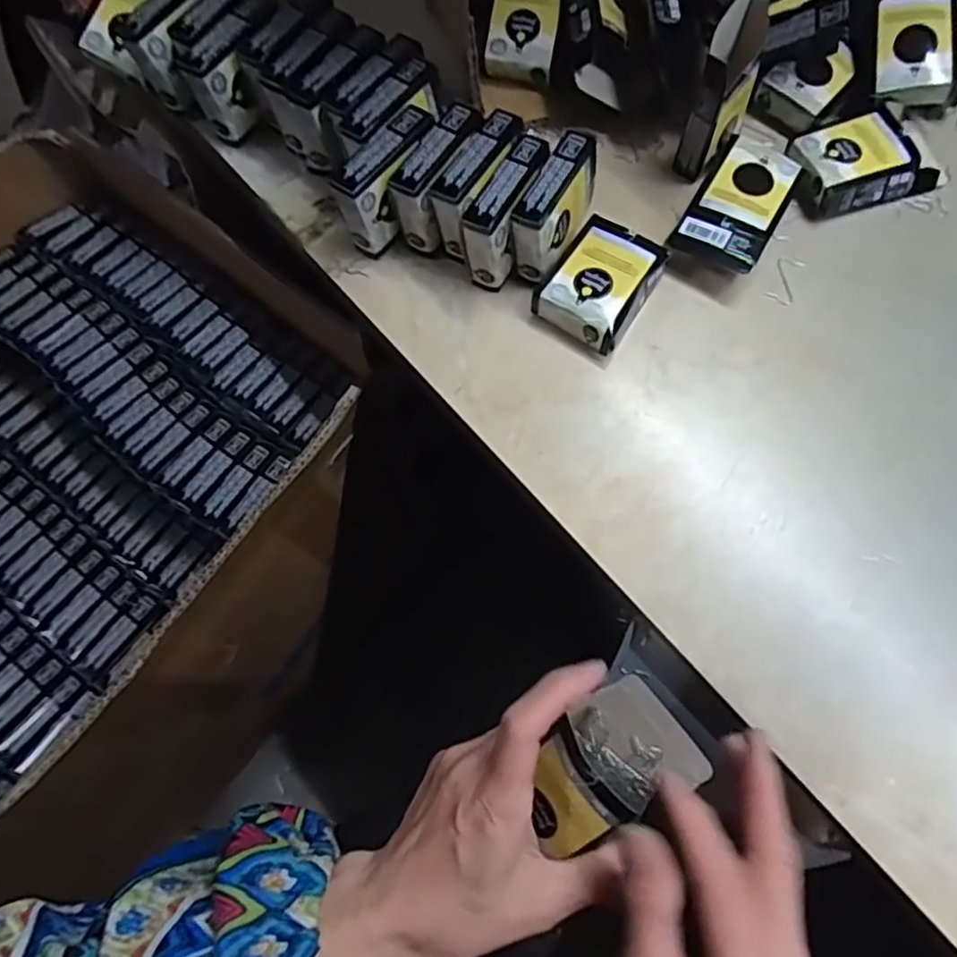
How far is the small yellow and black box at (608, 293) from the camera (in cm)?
39.7
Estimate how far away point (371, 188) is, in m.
0.38
